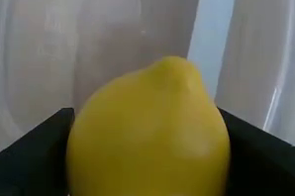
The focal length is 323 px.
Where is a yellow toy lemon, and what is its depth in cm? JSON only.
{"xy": [148, 148], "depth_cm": 7.5}
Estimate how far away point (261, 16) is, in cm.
11.7
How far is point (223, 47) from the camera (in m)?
0.118
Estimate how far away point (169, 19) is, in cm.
11.8
